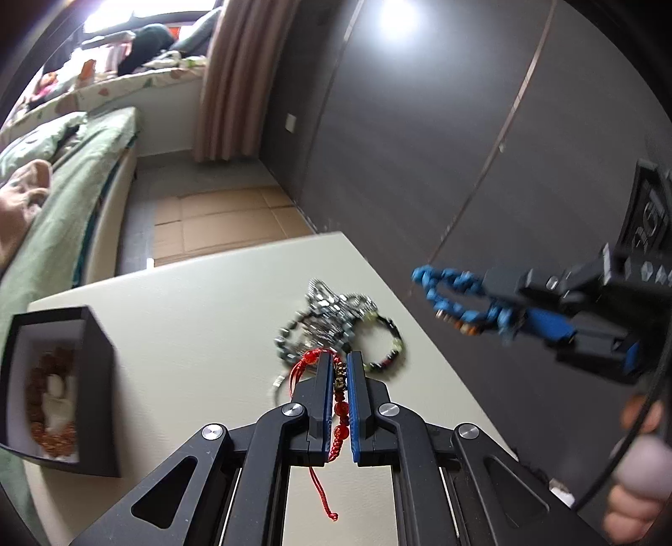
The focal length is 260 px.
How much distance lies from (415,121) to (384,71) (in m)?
0.23

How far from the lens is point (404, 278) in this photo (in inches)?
28.95

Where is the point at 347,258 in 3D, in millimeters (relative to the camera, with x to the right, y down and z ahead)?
(11, -41, 314)

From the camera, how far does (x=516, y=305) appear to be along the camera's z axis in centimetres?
11.0

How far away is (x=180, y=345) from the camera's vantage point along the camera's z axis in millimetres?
185

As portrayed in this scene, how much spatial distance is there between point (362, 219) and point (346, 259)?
56.3cm

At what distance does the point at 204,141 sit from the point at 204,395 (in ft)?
4.92

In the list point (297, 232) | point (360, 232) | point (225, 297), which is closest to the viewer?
point (225, 297)

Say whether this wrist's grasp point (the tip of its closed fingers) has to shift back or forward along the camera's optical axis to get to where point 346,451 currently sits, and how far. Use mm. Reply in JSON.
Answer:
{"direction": "forward", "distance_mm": 37}

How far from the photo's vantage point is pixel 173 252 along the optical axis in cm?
80.8

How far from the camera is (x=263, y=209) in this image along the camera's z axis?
44.38 inches

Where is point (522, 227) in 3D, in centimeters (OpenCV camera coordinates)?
(37.4, -13.3, 41.8)

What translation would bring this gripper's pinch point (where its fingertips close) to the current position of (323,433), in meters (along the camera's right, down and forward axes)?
(-0.004, 0.009, -0.059)

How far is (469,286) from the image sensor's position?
0.15m

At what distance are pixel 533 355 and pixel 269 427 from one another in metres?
0.59

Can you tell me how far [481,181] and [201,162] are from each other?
155.1 centimetres

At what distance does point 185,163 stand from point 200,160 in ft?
0.53

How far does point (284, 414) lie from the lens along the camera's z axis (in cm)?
7.5

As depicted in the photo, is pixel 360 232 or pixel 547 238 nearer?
pixel 547 238

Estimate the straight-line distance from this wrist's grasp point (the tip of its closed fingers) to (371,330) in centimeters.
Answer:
12.4

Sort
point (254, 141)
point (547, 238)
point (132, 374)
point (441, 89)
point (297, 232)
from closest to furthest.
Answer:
point (132, 374) → point (547, 238) → point (441, 89) → point (297, 232) → point (254, 141)

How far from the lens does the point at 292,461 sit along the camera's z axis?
0.213ft

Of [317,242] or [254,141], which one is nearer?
[317,242]

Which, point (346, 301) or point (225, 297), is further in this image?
point (346, 301)

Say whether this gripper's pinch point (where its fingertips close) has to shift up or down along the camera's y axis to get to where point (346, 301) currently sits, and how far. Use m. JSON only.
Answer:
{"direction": "up", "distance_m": 0.025}

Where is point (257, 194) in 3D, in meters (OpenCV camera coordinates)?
(-0.409, -0.493, 1.200)

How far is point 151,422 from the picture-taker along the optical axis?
0.446 feet
